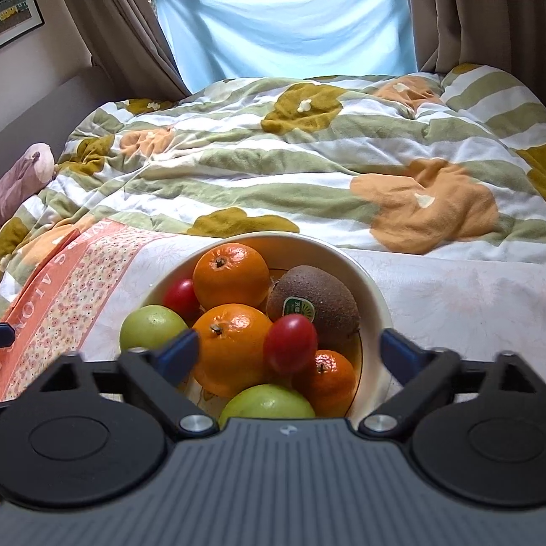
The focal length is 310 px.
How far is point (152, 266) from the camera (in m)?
0.316
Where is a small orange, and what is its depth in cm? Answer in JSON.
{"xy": [327, 380], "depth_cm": 16.3}
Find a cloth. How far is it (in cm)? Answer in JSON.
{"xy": [472, 303], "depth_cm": 20.4}
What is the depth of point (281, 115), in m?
0.834
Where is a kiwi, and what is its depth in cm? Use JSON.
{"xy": [316, 305], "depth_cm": 18.6}
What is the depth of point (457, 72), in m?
0.765
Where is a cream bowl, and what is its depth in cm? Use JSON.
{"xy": [371, 282], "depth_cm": 19.9}
